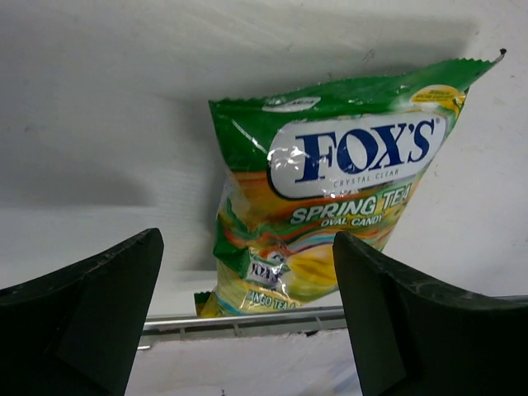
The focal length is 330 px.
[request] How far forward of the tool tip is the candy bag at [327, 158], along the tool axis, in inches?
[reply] 0.6 inches
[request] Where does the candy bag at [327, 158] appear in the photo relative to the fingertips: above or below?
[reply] above
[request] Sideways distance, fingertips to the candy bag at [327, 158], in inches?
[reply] 1.3 inches right
